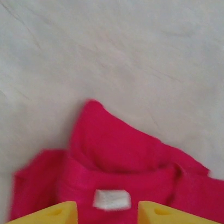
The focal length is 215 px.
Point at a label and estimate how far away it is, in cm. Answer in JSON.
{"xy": [112, 199], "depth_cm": 17.9}
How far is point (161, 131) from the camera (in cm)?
25.6
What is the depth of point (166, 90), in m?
0.26
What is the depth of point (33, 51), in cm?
19.1
